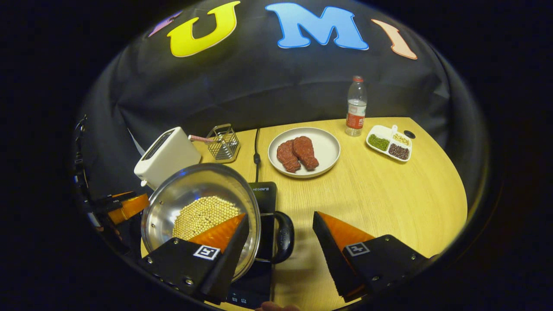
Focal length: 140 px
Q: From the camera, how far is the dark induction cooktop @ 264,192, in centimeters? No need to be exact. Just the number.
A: 26
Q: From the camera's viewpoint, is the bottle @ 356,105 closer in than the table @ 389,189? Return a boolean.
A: False
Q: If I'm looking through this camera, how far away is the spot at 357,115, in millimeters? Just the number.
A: 358
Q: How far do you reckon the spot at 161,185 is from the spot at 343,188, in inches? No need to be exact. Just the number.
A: 16
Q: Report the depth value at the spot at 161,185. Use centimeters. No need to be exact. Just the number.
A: 21
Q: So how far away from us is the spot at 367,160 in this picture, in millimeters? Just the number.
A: 332
